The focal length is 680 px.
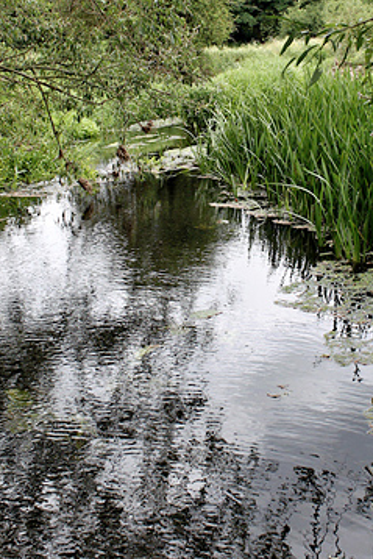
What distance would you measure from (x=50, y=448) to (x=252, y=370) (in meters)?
1.14

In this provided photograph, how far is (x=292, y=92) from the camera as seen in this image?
789 cm

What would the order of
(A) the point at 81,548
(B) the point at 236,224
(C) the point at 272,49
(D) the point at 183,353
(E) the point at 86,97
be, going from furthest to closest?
(C) the point at 272,49
(B) the point at 236,224
(E) the point at 86,97
(D) the point at 183,353
(A) the point at 81,548

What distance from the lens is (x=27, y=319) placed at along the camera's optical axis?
4581 millimetres

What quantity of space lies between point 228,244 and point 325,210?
95cm

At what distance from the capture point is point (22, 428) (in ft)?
10.6

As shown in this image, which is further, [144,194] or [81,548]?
[144,194]

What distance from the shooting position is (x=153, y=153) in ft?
38.3

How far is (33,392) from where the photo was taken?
358 centimetres

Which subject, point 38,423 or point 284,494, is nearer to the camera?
point 284,494

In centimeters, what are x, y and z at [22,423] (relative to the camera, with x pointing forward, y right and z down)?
(327, -73, 63)

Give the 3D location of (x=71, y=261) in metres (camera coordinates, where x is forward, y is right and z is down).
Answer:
(5.75, -0.94, -0.16)

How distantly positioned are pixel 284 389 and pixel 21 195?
5.87 m

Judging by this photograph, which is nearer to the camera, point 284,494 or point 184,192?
point 284,494

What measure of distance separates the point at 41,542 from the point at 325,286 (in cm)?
293

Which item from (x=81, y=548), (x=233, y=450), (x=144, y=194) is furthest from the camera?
(x=144, y=194)

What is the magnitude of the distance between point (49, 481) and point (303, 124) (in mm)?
5147

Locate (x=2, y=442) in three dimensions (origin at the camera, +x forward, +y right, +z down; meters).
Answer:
(3.13, -0.78, 0.68)

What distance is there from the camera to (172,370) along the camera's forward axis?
373 centimetres

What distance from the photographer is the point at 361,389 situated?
11.2 feet

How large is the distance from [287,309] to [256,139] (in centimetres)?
438

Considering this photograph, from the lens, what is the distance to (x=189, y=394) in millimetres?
3466

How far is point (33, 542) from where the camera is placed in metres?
2.51
